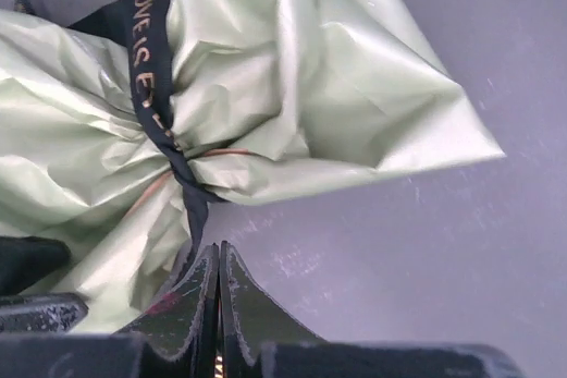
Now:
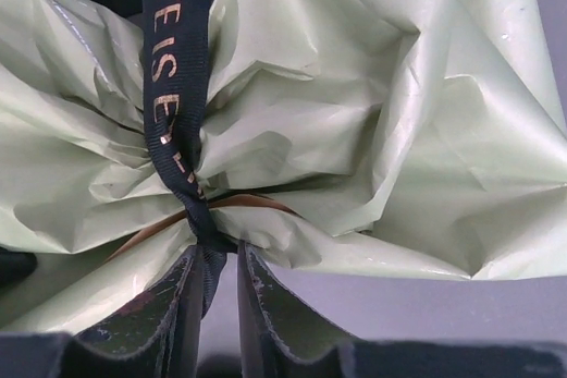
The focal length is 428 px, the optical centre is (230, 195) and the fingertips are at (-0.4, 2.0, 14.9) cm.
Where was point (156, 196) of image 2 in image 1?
[150, 159]
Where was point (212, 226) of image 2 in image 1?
[191, 176]
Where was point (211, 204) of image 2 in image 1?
[189, 159]
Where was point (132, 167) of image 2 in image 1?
[130, 140]
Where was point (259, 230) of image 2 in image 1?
[225, 173]
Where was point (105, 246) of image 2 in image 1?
[116, 204]
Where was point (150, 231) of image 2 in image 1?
[150, 190]
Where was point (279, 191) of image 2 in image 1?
[235, 140]
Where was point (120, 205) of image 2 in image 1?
[124, 170]
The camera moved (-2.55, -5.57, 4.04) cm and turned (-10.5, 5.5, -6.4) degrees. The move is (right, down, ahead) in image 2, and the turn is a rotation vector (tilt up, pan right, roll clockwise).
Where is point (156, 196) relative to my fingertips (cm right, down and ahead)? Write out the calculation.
Match in image 1: (150, 159)
Lens distortion: small
Without the rotation = (150, 159) rotated by (10.5, -5.5, 6.4) degrees = (112, 64)
Shift in y = 64 − 196 = -132 px
Pixels from centre = 64 − 195 = -131 px
Depth = (focal length × move down − pixels from centre × move ahead) ÷ shift = (428 × (-5.57) − (-131) × 4.04) ÷ (-132) = (-2383.96 − (-529.24)) ÷ (-132) = -1854.72 ÷ (-132) = 14.1 cm
Right of the camera = (x − centre x) × depth ÷ focal length = (156 − 230) × 14.1 ÷ 428 = -2.4 cm
Down from the camera = (y − centre y) × depth ÷ focal length = (196 − 195) × 14.1 ÷ 428 = 0.0 cm
Offset = (right, down, depth) − fingertips = (-2.4, 0.0, 14.1) − (-0.4, 2.0, 14.9) = (-2.0, -2.0, -0.8) cm
Is that point where the fingertips would close? no
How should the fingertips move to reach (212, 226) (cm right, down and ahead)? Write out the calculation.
Match in image 1: (191, 176)
Lens distortion: small
Without the rotation = (191, 176) rotated by (10.5, -5.5, 6.4) degrees = (154, 88)
Shift in y = 88 − 226 = -138 px
Pixels from centre = 88 − 195 = -107 px
Depth = (focal length × move down − pixels from centre × move ahead) ÷ shift = (428 × (-5.57) − (-107) × 4.04) ÷ (-138) = (-2383.96 − (-432.28)) ÷ (-138) = -1951.68 ÷ (-138) = 14.1 cm
Right of the camera = (x − centre x) × depth ÷ focal length = (212 − 230) × 14.1 ÷ 428 = -0.6 cm
Down from the camera = (y − centre y) × depth ÷ focal length = (226 − 195) × 14.1 ÷ 428 = 1.0 cm
Offset = (right, down, depth) − fingertips = (-0.6, 1.0, 14.1) − (-0.4, 2.0, 14.9) = (-0.2, -1.0, -0.8) cm
Is that point where the fingertips would close? maybe
